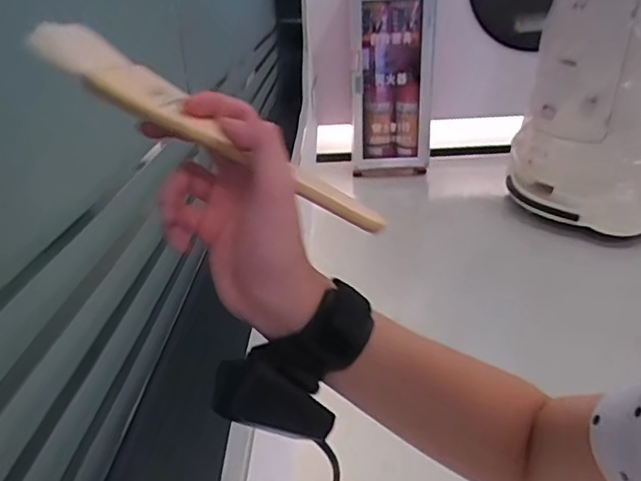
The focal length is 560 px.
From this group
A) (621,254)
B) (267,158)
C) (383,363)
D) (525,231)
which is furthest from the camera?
(525,231)

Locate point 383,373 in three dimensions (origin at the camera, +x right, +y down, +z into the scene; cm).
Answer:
(3.6, 7.7, 32.3)

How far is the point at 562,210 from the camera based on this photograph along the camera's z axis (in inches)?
91.68

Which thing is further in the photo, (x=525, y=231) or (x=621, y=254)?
(x=525, y=231)

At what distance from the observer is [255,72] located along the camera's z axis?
2.381 metres

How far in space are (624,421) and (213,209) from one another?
0.238m

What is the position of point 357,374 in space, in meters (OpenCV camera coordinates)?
(0.021, 0.078, 0.324)

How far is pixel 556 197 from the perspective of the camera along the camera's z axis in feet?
7.502

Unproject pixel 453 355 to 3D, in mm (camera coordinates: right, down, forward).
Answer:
(83, 71, 346)

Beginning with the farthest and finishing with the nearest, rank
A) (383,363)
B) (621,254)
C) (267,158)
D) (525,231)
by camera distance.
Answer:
(525,231) → (621,254) → (383,363) → (267,158)

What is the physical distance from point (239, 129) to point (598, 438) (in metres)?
0.233

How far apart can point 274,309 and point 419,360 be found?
0.329ft

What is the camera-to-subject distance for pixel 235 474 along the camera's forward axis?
400mm

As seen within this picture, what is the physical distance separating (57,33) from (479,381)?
30.7 cm

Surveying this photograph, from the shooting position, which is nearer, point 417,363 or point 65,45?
point 65,45

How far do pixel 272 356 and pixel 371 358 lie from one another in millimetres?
57

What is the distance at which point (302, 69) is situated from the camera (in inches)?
101.16

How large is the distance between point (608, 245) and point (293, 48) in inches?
59.29

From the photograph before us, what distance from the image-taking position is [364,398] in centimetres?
33.2

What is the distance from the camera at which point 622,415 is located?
0.260 m

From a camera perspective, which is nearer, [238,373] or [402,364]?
[238,373]

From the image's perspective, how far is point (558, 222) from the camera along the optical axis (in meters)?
2.403

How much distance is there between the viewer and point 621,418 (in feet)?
0.854
